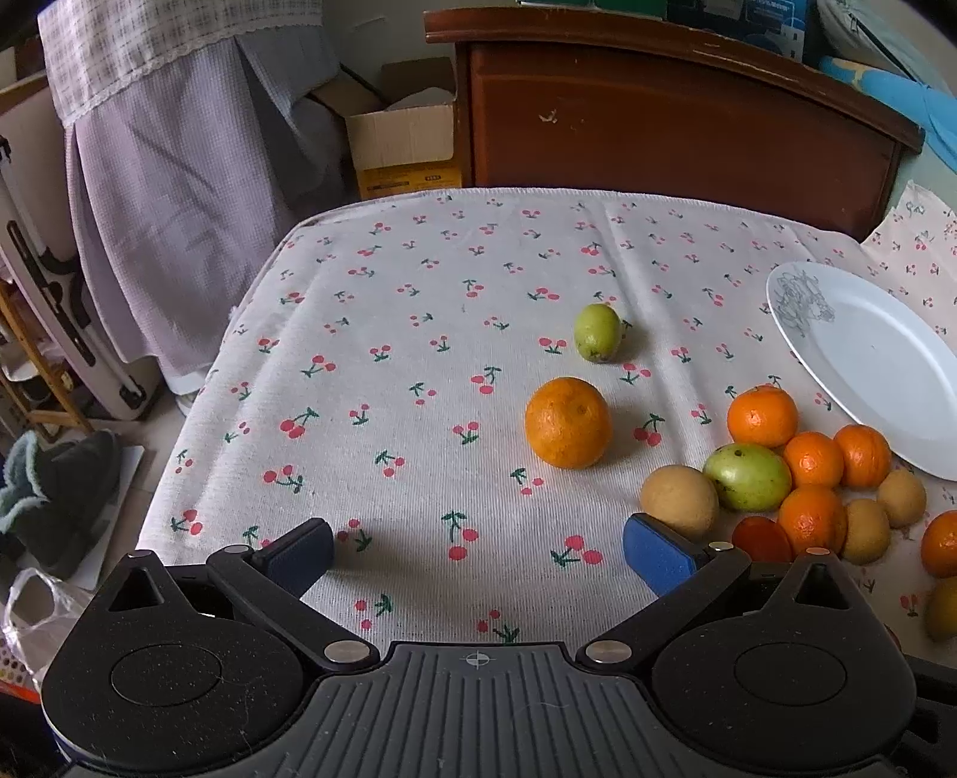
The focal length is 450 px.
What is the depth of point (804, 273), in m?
0.259
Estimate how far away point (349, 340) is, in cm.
22.9
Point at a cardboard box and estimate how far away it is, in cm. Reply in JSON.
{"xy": [404, 147], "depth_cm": 44.2}
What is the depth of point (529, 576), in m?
0.145
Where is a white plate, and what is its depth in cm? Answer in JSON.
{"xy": [862, 349], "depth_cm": 21.6}
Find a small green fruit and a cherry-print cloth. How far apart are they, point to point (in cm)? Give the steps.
Small green fruit: at (596, 325), depth ≈ 20.7 cm
Cherry-print cloth: at (387, 352), depth ≈ 22.3 cm
Difference in the image plane ≈ 10.4 cm
Depth difference = 22.3 − 20.7 = 1.6 cm
Straight-line distance = √(difference in the image plane² + depth difference²) = √(10.4² + 1.6²) = 10.5 cm
